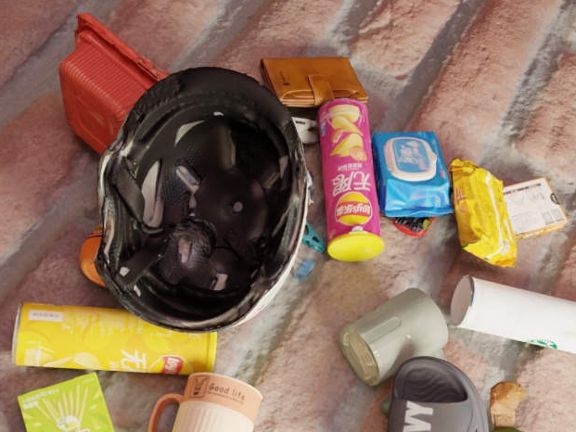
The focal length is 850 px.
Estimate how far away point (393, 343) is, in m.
0.97
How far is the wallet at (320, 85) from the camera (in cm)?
118.0
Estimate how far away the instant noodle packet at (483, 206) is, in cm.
110.2
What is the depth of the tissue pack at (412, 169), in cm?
112.4
